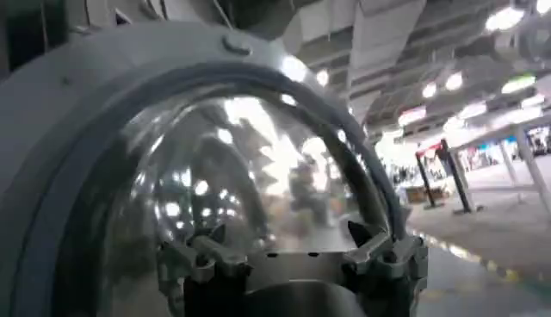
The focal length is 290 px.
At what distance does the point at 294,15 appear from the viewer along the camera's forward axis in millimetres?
4911

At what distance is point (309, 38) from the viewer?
224.75 inches

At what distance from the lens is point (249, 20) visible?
510.3cm

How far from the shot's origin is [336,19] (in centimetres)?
524.5

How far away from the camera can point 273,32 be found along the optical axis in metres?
4.981

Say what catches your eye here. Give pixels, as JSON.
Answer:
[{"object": "glass dome", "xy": [250, 172]}]

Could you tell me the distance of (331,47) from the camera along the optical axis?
5.851 m
